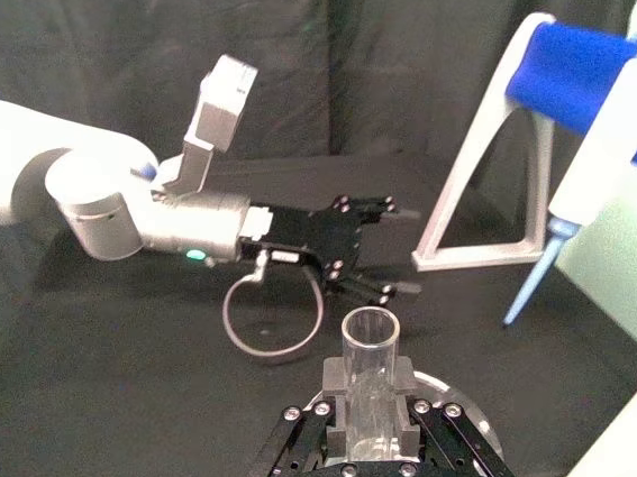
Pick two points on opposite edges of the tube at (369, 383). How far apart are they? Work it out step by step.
Real size ≈ 1.5 cm
Opposite edges: (346, 383), (393, 383)
Size in the image = 393 - 346 = 47 px
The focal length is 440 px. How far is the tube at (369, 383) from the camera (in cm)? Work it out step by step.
Depth = focal length × real size / size in the image = 440 × 1.5 / 47 = 14.0 cm
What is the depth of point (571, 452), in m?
0.337
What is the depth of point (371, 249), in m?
0.556
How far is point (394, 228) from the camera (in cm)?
60.0
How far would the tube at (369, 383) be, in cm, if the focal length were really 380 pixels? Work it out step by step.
Depth = focal length × real size / size in the image = 380 × 1.5 / 47 = 12.1 cm
